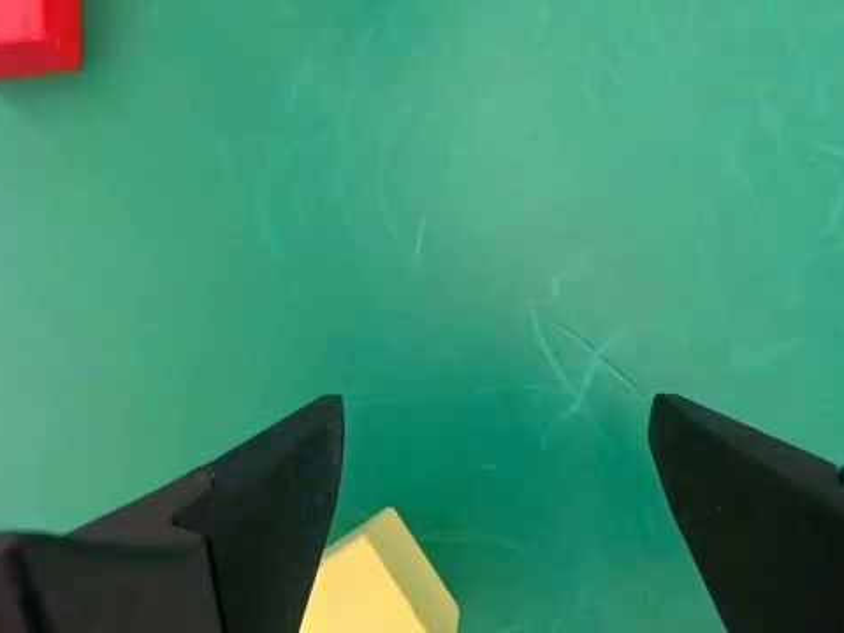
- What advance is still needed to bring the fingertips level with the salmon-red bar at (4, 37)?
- 0.057 m.
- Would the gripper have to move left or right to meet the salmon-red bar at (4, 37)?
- Left.
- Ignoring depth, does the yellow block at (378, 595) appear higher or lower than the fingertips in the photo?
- Lower.
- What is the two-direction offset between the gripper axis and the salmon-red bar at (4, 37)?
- Left: 0.117 m, up: 0.072 m.
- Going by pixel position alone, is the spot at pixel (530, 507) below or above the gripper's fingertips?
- Below.
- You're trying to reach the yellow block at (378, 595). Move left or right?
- Left.
